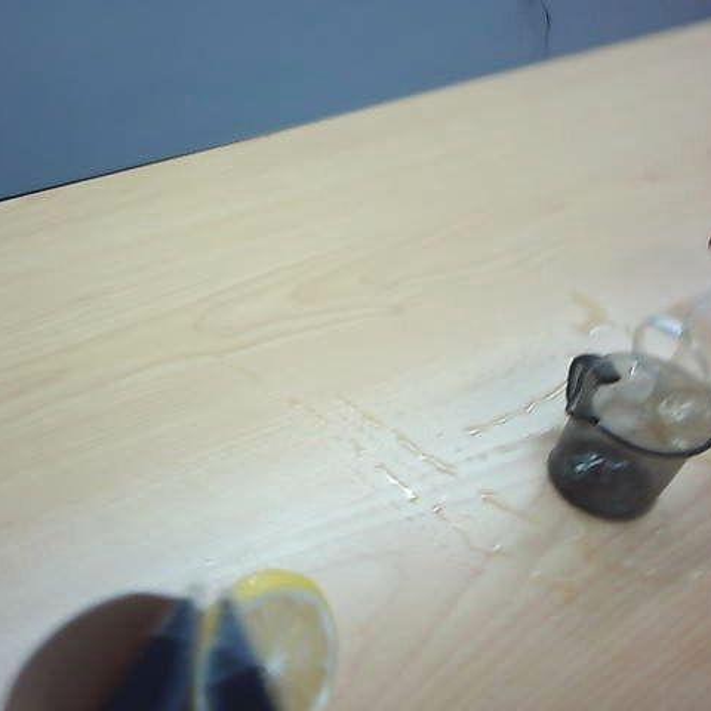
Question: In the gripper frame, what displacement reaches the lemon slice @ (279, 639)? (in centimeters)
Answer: right: 1.2 cm, down: 8.4 cm, forward: 6.4 cm

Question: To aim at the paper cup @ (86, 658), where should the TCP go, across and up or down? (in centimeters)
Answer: left: 4.6 cm, down: 9.9 cm

